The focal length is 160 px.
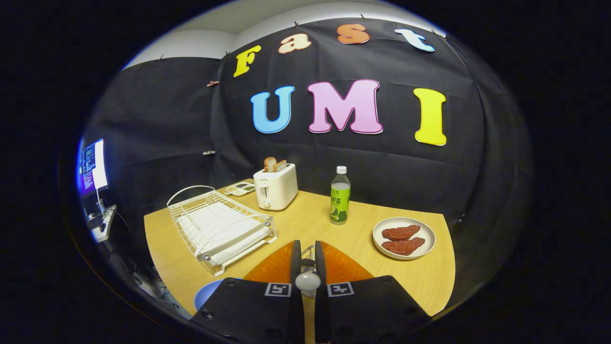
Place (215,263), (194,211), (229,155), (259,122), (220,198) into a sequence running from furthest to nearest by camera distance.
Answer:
(229,155)
(259,122)
(220,198)
(194,211)
(215,263)

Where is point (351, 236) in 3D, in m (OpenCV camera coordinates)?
(0.122, 0.199, 0.426)

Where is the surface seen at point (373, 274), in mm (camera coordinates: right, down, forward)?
(146, 252, 273)

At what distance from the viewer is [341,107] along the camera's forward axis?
2.068 ft

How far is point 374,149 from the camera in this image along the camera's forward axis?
63.2 centimetres

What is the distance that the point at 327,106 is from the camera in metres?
0.657

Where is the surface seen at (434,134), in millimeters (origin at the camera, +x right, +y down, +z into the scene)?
(530, -216, 488)

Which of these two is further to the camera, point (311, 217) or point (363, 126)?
point (363, 126)

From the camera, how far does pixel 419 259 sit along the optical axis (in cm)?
27.1

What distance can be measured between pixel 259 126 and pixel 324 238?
797 millimetres

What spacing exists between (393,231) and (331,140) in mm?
515

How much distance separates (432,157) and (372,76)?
1.609ft

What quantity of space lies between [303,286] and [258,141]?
970 mm

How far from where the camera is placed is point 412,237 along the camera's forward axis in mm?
358

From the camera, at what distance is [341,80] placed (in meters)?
0.584

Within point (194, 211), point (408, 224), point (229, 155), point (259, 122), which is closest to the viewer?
point (408, 224)

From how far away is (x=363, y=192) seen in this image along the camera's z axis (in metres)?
0.718

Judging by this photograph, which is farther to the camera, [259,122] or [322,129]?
[259,122]

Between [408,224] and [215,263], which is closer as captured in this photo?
[215,263]

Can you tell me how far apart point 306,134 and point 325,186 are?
12.68 inches

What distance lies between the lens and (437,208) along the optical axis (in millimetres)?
562

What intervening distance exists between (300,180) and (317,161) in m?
0.167

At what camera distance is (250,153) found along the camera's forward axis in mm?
985
